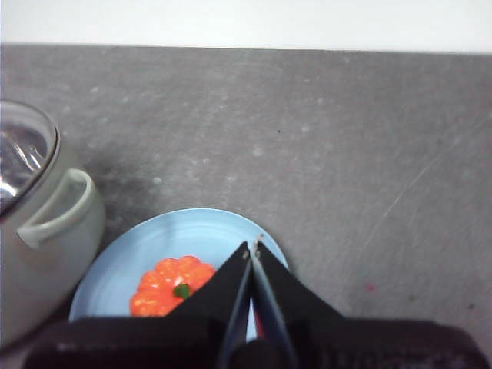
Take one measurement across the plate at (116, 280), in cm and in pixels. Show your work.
True span: about 18.4 cm
Edge pixels: (79, 284), (264, 229)
Apparent span = sqrt((264 - 79)^2 + (284 - 229)^2) = 193 px
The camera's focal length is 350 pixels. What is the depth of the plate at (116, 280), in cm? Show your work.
Depth = focal length * true span / apparent span = 350 * 18.4 / 193 = 33.4 cm
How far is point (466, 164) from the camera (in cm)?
44.8
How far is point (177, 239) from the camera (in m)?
0.387
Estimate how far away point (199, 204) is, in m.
0.428
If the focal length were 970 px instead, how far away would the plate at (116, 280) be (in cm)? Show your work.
Depth = focal length * true span / apparent span = 970 * 18.4 / 193 = 92.5 cm
